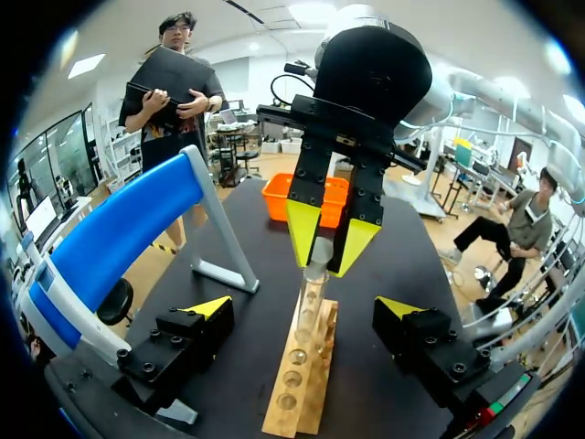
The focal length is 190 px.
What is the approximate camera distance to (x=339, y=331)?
0.303m

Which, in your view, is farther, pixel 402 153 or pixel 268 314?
pixel 268 314

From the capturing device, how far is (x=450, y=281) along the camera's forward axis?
4.150 feet

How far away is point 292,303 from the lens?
349mm

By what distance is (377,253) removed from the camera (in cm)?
46.1

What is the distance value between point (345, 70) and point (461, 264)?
2.089m

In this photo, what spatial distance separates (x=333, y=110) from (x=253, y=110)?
5653mm

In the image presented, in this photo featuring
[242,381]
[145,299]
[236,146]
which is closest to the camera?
[242,381]

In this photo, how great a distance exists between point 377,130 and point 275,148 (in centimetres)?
364.4

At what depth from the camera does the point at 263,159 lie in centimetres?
322.3

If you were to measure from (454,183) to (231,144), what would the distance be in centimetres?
436.5

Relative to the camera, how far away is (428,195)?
7.529 ft

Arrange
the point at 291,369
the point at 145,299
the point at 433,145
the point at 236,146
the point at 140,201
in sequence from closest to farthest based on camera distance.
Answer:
the point at 140,201 < the point at 291,369 < the point at 145,299 < the point at 433,145 < the point at 236,146

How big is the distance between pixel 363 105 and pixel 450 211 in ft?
8.976

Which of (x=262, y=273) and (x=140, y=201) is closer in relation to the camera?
(x=140, y=201)

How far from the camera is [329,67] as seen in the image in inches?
3.32

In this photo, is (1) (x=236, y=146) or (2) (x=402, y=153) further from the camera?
(1) (x=236, y=146)

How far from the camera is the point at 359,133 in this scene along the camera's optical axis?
119mm

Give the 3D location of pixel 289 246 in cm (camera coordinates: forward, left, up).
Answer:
(46.9, 3.0, -4.3)

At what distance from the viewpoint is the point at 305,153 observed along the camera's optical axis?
4.70 inches

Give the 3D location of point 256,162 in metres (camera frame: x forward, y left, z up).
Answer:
(3.119, 0.775, 1.136)

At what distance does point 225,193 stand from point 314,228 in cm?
238.2

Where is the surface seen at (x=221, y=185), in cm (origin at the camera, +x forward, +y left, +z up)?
(239.4, 106.9, 58.3)
